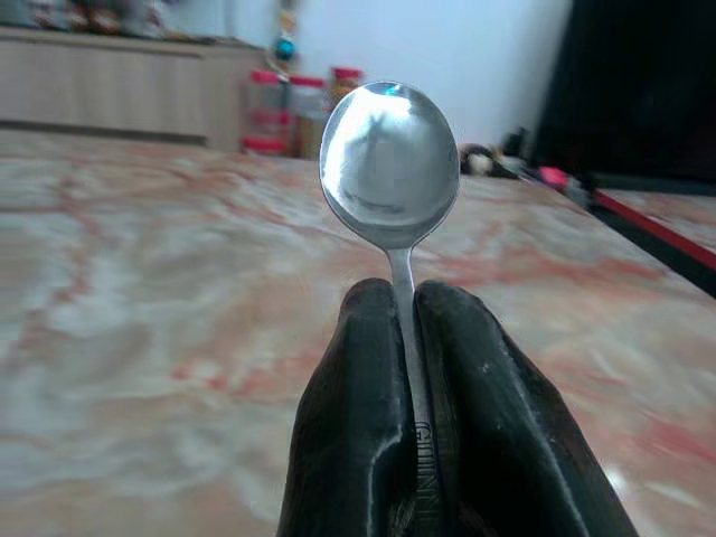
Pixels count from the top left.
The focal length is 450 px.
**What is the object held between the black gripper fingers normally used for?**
Eating or stirring food

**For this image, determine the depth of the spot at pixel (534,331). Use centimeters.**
Approximately 33.9 centimetres

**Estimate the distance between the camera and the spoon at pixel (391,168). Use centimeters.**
Approximately 12.6 centimetres

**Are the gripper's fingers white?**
No, they are black.

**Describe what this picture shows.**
A black gripper holds a shiny metal spoon upright over a marble-patterned surface, with clear containers with red lids blurred in the background.

